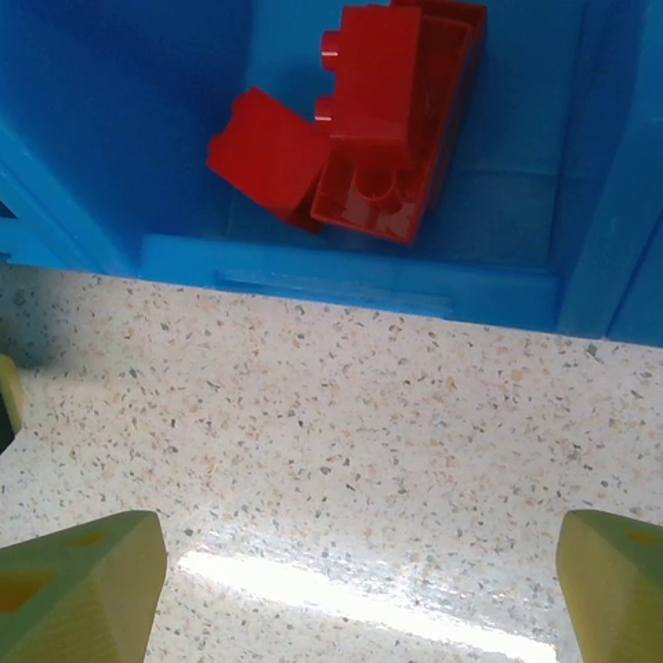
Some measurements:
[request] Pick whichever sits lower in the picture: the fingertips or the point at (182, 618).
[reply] the point at (182, 618)
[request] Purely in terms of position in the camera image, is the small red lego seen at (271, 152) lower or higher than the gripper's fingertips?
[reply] higher
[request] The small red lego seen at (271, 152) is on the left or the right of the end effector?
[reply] left
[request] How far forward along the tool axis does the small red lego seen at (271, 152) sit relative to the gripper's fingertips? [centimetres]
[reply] 12.1 centimetres
